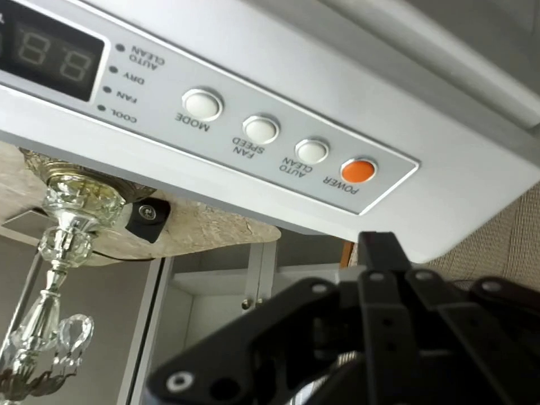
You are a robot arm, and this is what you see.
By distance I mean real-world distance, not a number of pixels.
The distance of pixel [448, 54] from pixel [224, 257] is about 1620 millimetres.
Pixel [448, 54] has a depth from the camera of 163 millimetres.
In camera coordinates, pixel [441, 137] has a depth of 181 millimetres.
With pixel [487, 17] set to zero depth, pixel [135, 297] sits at 1507 millimetres.
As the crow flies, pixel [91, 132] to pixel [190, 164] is 42 millimetres.
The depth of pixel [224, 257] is 1735 millimetres.
